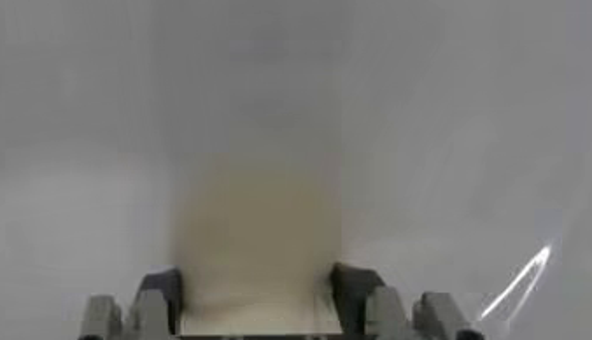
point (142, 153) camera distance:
22.5 centimeters.
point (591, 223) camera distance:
30.7 centimeters.
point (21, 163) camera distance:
20.9 centimeters.
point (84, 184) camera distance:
21.8 centimeters.
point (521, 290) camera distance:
29.5 centimeters.
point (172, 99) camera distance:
22.6 centimeters.
